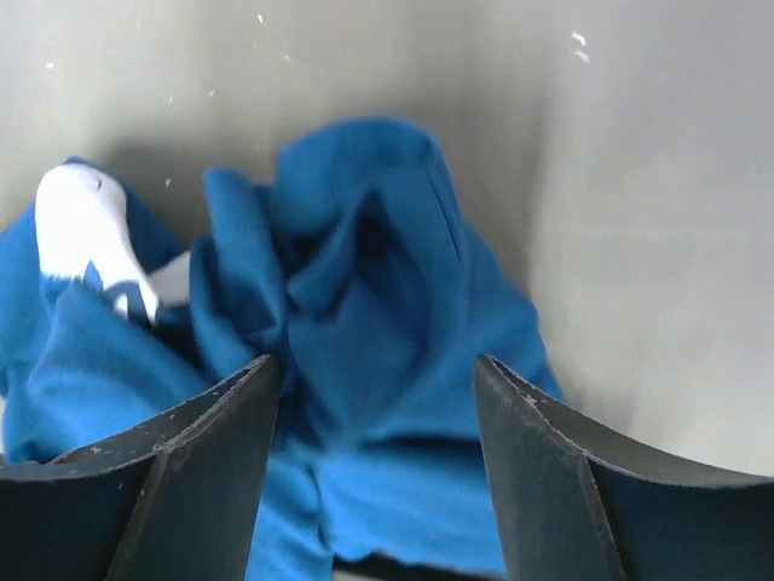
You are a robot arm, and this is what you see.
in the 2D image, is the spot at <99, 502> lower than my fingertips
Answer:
yes
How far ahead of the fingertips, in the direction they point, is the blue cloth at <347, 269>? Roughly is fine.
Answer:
28 mm
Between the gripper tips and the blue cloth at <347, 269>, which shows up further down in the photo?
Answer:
the gripper tips
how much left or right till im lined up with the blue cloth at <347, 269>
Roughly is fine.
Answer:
left 9 mm
